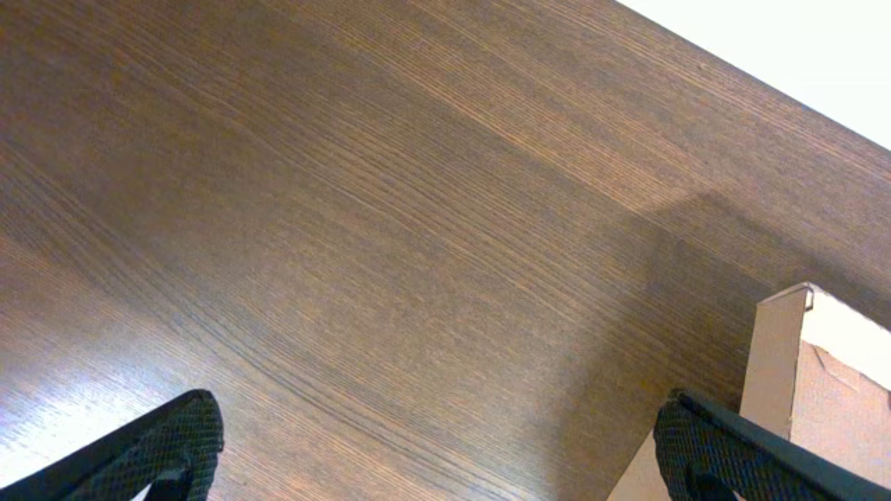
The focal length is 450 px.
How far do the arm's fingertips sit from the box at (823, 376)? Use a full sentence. From the fingertips, the distance to the box at (823, 376) comes to 13.9in.
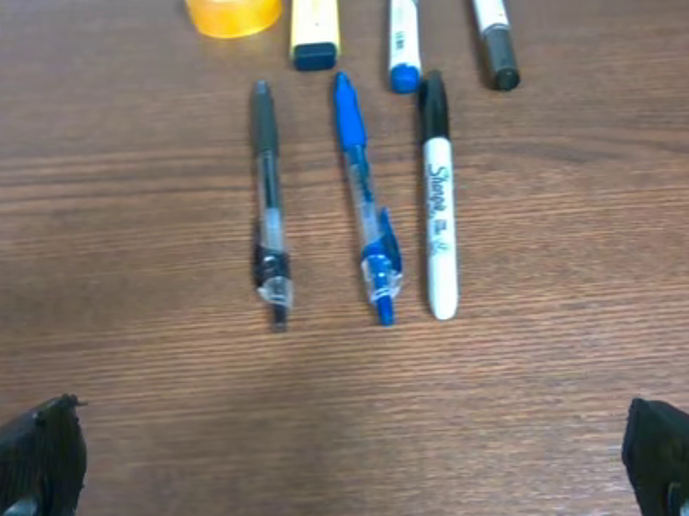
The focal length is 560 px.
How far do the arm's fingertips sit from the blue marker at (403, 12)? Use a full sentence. From the fingertips, the distance to the blue marker at (403, 12) comes to 10.3in.
